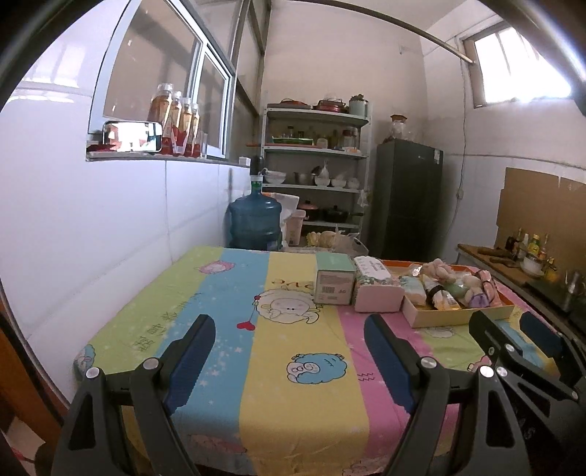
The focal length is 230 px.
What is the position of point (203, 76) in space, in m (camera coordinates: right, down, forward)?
(-0.402, -0.754, 0.783)

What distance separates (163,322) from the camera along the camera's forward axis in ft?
0.962

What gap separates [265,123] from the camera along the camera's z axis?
1.864 m

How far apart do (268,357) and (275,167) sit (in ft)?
7.308

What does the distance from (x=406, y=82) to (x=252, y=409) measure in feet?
10.452

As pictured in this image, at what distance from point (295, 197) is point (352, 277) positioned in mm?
1153

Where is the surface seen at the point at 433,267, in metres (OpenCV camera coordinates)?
(0.298, 0.058, 0.407)

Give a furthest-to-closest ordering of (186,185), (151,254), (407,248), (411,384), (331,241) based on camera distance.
(407,248) > (331,241) > (186,185) > (151,254) > (411,384)

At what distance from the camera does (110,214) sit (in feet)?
0.955

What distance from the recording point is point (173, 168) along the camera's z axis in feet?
1.689

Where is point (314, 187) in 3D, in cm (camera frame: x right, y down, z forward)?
(20.2, -47.7, 207.1)

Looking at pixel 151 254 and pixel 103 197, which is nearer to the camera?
pixel 103 197

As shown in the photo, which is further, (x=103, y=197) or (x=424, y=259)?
(x=424, y=259)

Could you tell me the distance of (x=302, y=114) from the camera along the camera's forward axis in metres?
1.944

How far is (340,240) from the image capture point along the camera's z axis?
132.7cm

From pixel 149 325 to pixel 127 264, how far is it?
14.6 centimetres

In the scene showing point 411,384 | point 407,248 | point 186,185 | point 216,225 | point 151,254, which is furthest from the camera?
point 407,248

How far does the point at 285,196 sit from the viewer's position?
1.455 metres

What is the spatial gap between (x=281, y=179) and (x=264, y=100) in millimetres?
994

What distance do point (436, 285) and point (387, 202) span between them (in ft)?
5.659

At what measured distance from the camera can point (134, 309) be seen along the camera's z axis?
1.023 feet

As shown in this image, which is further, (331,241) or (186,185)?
(331,241)

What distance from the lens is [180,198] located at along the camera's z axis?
576 mm
